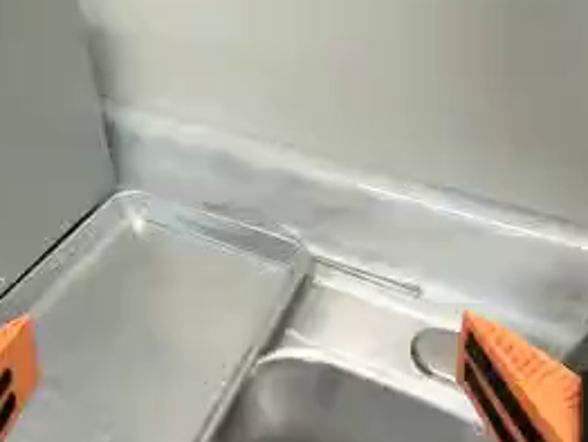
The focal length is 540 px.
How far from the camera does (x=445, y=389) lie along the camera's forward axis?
0.47m

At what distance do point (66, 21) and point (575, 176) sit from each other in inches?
17.66

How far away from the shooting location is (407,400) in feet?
1.55

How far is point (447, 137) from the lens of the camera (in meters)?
0.48

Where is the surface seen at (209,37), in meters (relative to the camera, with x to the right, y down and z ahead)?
(-0.081, -0.176, 0.507)

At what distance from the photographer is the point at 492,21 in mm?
412

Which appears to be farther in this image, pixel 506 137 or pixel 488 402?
pixel 506 137

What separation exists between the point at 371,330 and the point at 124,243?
273mm

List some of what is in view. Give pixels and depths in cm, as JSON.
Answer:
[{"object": "metal tray", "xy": [138, 371], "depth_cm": 45.8}]

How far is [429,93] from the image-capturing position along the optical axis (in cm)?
46.5

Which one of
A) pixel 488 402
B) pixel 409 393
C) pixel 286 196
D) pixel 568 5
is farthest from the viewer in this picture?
pixel 286 196

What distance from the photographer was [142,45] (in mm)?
541

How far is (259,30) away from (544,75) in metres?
0.24

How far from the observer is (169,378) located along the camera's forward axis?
1.500ft

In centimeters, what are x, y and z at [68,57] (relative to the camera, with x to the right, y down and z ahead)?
(-20.2, -14.6, 46.1)

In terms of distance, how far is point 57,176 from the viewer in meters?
0.50

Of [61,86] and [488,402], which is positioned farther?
[61,86]

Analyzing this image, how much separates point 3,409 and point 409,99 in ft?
1.32
